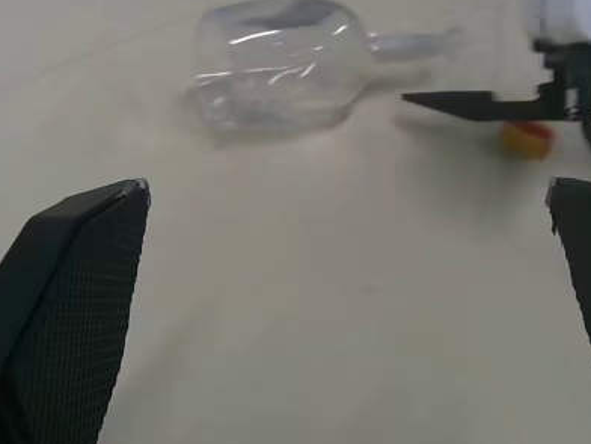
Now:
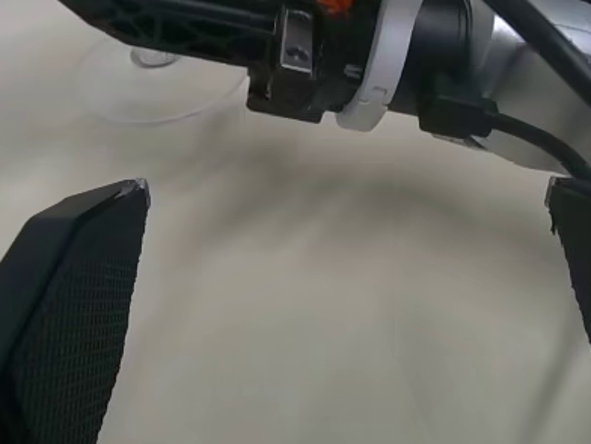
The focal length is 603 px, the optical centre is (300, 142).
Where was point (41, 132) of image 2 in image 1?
hidden
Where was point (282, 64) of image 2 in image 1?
moved
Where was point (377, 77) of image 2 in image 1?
moved
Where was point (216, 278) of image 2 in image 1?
[288, 406]
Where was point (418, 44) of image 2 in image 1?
moved
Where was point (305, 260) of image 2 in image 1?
[379, 359]
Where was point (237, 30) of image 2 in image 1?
moved
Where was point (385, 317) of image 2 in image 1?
[483, 414]
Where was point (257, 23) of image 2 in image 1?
moved
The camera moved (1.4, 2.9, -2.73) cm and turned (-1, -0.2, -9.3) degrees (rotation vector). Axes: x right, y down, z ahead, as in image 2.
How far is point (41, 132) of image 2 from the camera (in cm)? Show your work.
In image 1: hidden, so can't triangulate
Estimated depth ≈ 25.3 cm
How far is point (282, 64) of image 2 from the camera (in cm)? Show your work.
In image 1: it moved, so can't triangulate
Estimated depth ≈ 17.6 cm
